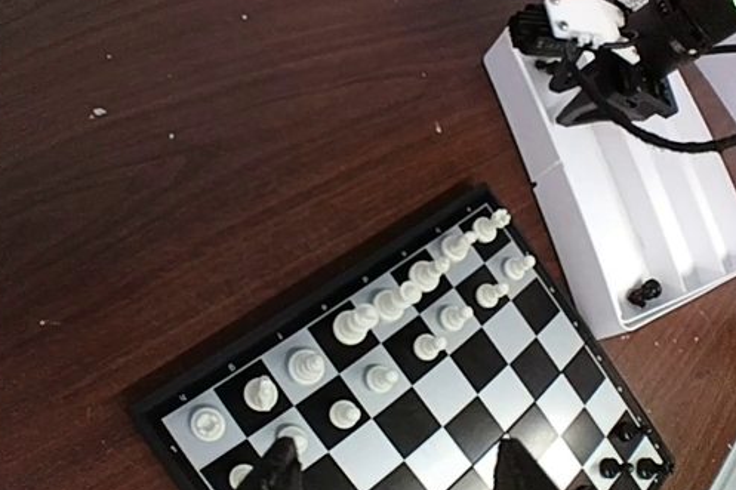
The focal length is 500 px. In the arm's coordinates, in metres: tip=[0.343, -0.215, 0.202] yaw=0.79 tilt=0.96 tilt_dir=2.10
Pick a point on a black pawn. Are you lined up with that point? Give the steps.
Black pawn: pixel (612, 467)
Going straight down, the gripper lands at: (278, 447)
Error right in the picture ≈ 0.229 m
Error up in the picture ≈ -0.021 m
Picture right, in the arm's axes = (cos(yaw), sin(yaw)) = (cos(0.79), sin(0.79)) = (0.704, 0.710)
Picture up, in the arm's axes = (-sin(yaw), cos(yaw)) = (-0.710, 0.704)
Move = error right × picture right + error up × picture up = 0.229 × (0.704, 0.710) + (-0.021) × (-0.710, 0.704) = (0.176, 0.148) m
New position = tip + move = (0.343, -0.215) + (0.176, 0.148) = (0.519, -0.067) m
Length of the move = √(0.176² + 0.148²) = 0.230 m
Lined up (within 0.02 m)? 0.230 ≥ 0.02, so no
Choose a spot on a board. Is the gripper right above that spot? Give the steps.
Board: pixel (523, 373)
Going straight down, the gripper lands at: (278, 447)
Error right in the picture ≈ 0.154 m
Error up in the picture ≈ 0.050 m
Picture right, in the arm's axes = (cos(yaw), sin(yaw)) = (cos(0.79), sin(0.79)) = (0.704, 0.710)
Picture up, in the arm's axes = (-sin(yaw), cos(yaw)) = (-0.710, 0.704)
Move = error right × picture right + error up × picture up = 0.154 × (0.704, 0.710) + 0.050 × (-0.710, 0.704) = (0.073, 0.145) m
New position = tip + move = (0.343, -0.215) + (0.073, 0.145) = (0.416, -0.070) m
Length of the move = √(0.073² + 0.145²) = 0.162 m
Lined up (within 0.02 m)? 0.162 ≥ 0.02, so no
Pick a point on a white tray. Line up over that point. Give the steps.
White tray: pixel (636, 212)
Going straight down, the gripper lands at: (278, 447)
Error right in the picture ≈ 0.294 m
Error up in the picture ≈ 0.193 m
Picture right, in the arm's axes = (cos(yaw), sin(yaw)) = (cos(0.79), sin(0.79)) = (0.704, 0.710)
Picture up, in the arm's axes = (-sin(yaw), cos(yaw)) = (-0.710, 0.704)
Move = error right × picture right + error up × picture up = 0.294 × (0.704, 0.710) + 0.193 × (-0.710, 0.704) = (0.070, 0.345) m
New position = tip + move = (0.343, -0.215) + (0.070, 0.345) = (0.413, 0.130) m
Length of the move = √(0.070² + 0.345²) = 0.352 m
Lined up already (within 0.02 m)? 0.352 ≥ 0.02, so no
